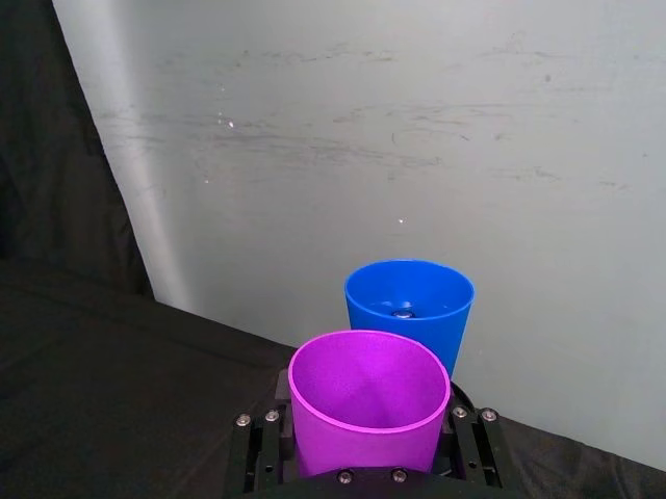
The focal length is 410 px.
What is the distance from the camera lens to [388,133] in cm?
59.2

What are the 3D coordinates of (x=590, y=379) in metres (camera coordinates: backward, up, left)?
(-0.591, -0.190, -0.377)

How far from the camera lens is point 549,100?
47.8 cm

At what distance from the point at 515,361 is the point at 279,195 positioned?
48.0 centimetres

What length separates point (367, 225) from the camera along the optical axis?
672mm

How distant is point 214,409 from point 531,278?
1.472ft

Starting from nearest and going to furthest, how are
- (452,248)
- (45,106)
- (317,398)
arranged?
(317,398) < (452,248) < (45,106)

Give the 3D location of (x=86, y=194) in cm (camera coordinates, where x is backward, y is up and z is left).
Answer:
(-79.3, 10.7, 47.7)

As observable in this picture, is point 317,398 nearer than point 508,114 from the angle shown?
Yes

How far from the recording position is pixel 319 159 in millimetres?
666

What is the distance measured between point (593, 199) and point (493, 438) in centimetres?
47.7

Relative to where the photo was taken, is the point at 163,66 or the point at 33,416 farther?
the point at 163,66

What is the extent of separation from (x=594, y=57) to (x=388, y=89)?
0.242 m

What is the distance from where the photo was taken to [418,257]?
64.7 centimetres

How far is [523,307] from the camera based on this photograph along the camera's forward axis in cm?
59.5

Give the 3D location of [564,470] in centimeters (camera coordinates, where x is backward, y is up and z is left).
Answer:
(-29.6, -16.1, -17.0)

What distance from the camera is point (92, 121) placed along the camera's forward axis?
0.762 meters

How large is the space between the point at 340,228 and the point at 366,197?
8.0cm

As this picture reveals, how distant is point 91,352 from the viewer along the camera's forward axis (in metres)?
0.446

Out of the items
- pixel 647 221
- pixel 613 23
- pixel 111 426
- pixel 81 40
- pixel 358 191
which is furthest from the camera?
pixel 81 40

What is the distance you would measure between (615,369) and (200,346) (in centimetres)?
55.6

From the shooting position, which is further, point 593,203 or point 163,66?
point 163,66

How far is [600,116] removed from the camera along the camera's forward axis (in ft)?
1.512
